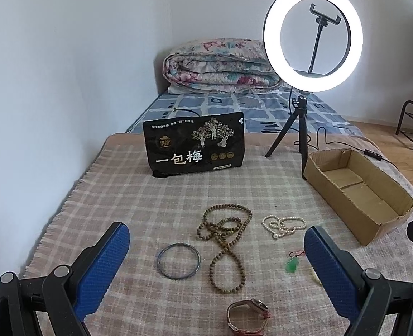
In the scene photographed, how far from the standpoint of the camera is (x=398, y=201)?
0.360 metres

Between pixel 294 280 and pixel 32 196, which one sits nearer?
pixel 294 280

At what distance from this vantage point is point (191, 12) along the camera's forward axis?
1.380 meters

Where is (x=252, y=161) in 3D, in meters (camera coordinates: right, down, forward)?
(0.123, -0.016, 0.588)

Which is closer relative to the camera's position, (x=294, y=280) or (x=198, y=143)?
(x=294, y=280)

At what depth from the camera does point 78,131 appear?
525mm

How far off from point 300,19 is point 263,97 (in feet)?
2.889

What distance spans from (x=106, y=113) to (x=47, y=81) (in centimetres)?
30.9

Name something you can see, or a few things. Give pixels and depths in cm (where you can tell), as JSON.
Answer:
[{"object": "green pendant", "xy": [292, 266], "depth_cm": 31.5}, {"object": "dark bangle", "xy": [179, 261]}, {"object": "long brown bead necklace", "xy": [226, 243]}, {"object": "red-strap watch", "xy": [247, 318], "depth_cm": 25.2}, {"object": "pearl necklace", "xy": [283, 225]}, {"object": "checked blanket", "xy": [160, 210], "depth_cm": 43.9}]

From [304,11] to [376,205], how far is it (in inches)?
64.53

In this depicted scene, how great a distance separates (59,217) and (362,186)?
72.9cm

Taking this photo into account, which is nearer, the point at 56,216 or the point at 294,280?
the point at 294,280

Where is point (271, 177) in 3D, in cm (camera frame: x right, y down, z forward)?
(15.7, 2.3, 52.5)

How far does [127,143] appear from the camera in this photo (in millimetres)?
689

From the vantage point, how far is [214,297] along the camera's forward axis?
285 mm

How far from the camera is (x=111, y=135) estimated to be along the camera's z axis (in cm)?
72.5

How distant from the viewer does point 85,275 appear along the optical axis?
0.225ft

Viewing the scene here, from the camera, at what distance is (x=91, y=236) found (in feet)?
1.224
